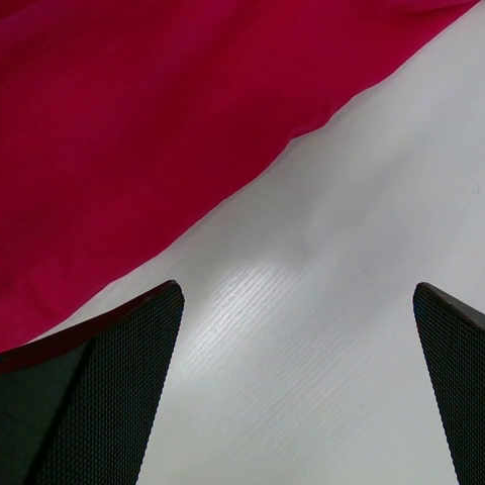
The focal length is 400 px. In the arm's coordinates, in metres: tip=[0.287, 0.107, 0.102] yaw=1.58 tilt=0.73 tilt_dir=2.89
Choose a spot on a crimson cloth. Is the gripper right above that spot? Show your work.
Crimson cloth: pixel (129, 113)
Where the gripper would land: (264, 248)
Offset right in the image ≈ -0.067 m
Offset up in the image ≈ 0.072 m
Image right, in the arm's axes = (cos(yaw), sin(yaw)) = (cos(1.58), sin(1.58)) = (-0.009, 1.000)
Image up, in the arm's axes = (-sin(yaw), cos(yaw)) = (-1.000, -0.009)
Move = offset right × image right + offset up × image up = -0.067 × (-0.009, 1.000) + 0.072 × (-1.000, -0.009) = (-0.071, -0.068) m
Target = tip + move = (0.287, 0.107) + (-0.071, -0.068) = (0.216, 0.039) m
Distance to move = √((-0.071)² + (-0.068)²) = 0.098 m
Lined up (within 0.02 m)? 0.098 ≥ 0.02, so no
